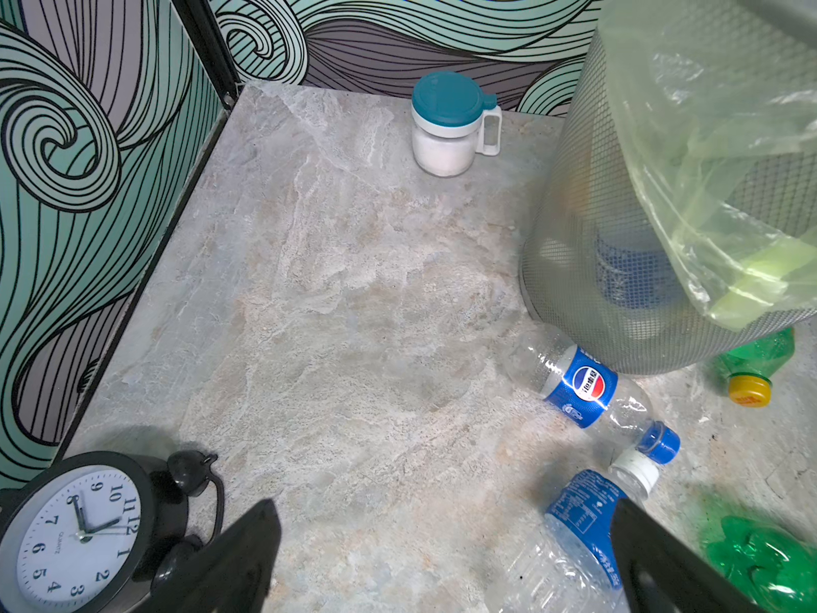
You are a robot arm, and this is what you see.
Q1. Which of the gripper's sides, left or right, faces the black alarm clock at (73, 535) from the wrist camera's view?
A1. left

Q2. If the Pepsi-labelled bottle at (588, 384) tows the teal lid at (453, 119) behind it, which way is the pair heading in the image, left or right?
A2. right

Q3. Would a block dropped immediately to the image-left of the teal lid at (453, 119) crowd the space between the teal lid at (453, 119) and the white-capped bottle at (583, 525)?
A3. no

Q4. If I tell someone standing where the camera is to look left of the white-capped bottle at (583, 525) to find the black alarm clock at (73, 535), is that correct advice?
A4. yes

